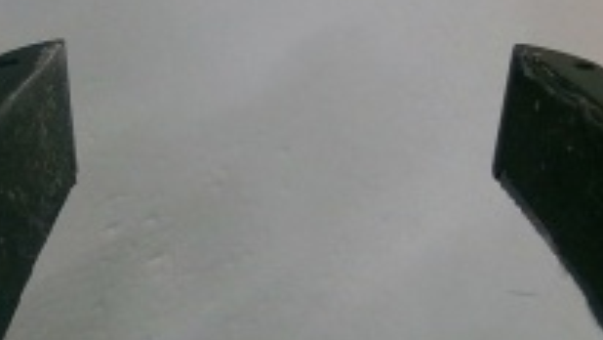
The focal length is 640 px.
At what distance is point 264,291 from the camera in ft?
0.50

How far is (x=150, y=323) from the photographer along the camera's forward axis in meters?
0.14

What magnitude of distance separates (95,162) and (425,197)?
8.4 cm

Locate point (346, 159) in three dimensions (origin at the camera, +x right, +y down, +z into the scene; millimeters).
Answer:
(11, -3, 167)

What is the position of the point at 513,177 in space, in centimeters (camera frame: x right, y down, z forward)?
(3.4, 0.1, 10.7)

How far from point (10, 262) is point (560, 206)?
0.08m

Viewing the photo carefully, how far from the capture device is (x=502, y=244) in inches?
6.62

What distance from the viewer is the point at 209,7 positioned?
0.17 m

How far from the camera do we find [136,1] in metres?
0.17

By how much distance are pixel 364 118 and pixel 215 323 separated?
0.07 metres

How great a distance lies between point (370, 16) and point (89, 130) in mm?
86

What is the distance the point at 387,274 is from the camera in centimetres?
16.0

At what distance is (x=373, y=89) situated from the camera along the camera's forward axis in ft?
0.58

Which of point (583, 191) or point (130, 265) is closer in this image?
point (583, 191)

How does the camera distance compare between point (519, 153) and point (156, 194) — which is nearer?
point (519, 153)

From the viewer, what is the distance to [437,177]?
0.560 feet

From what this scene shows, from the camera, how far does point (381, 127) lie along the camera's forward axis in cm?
17.3

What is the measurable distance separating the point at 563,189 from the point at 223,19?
109mm

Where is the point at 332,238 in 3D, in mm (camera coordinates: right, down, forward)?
(7, 16, 160)

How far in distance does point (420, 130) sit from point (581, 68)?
7.6cm

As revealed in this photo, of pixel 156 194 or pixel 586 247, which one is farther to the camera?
pixel 156 194
